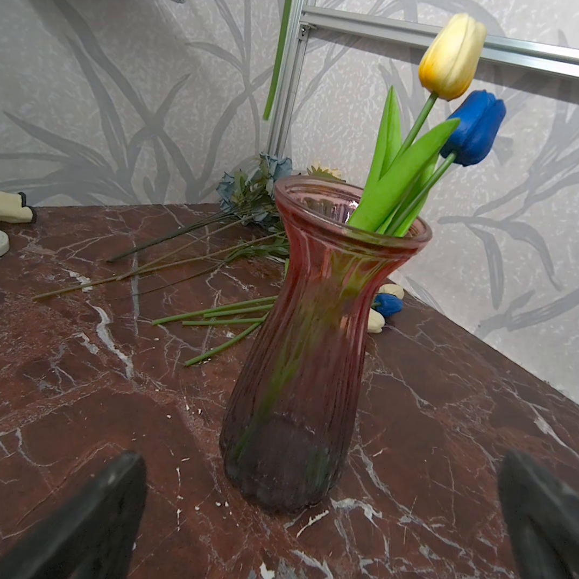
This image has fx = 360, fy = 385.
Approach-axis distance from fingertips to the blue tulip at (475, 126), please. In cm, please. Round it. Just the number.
17
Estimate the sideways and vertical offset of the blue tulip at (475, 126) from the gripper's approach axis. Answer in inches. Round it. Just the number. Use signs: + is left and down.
[-4, -2]
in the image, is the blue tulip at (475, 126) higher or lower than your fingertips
higher
